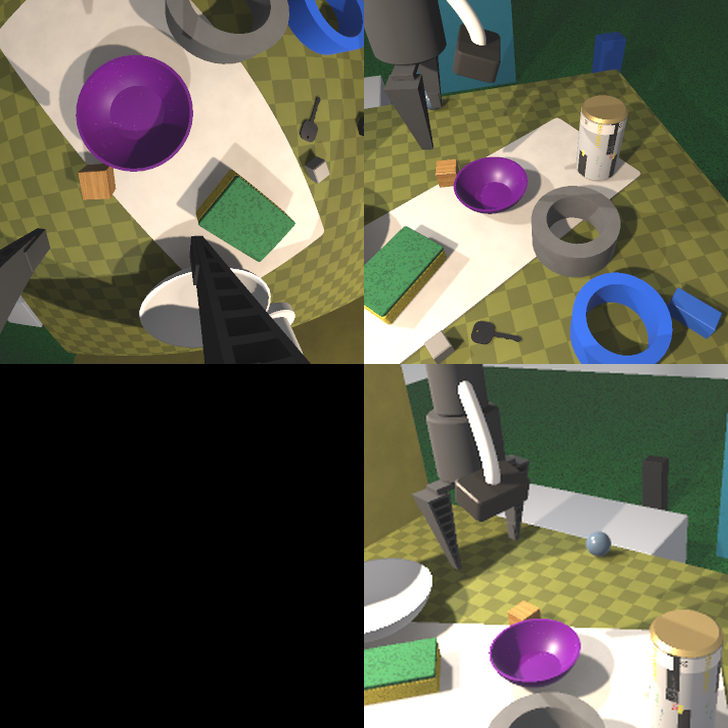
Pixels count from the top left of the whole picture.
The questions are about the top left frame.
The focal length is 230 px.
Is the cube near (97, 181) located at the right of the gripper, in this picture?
no
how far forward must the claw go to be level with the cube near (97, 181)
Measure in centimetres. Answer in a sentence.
Counting only the direction the gripper points, the cube near (97, 181) is ahead of the jaw tips by 11.5cm.
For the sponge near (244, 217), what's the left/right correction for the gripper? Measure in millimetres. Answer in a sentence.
With respect to the gripper tips, the lateral displacement of the sponge near (244, 217) is 109mm right.
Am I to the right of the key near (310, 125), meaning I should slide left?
no
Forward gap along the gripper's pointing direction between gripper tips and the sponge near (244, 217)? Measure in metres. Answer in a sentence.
The fingertips would draw level with the sponge near (244, 217) after a forward move of 0.117m.
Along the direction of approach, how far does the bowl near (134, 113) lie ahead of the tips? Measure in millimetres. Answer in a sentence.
Along where the gripper points, the separation between its tips and the bowl near (134, 113) is 142mm.
